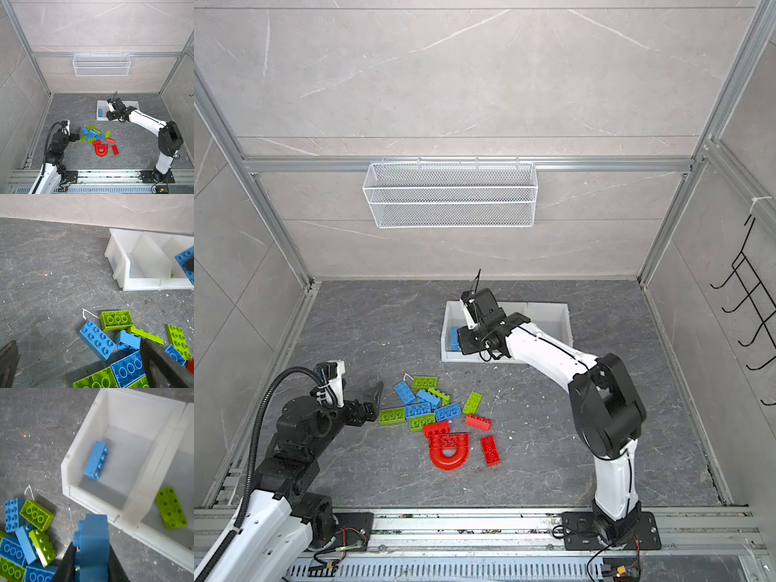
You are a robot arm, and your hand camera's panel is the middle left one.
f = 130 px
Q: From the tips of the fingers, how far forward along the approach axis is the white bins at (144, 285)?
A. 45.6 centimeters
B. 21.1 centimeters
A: B
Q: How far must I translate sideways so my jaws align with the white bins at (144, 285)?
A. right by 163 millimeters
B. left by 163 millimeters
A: A
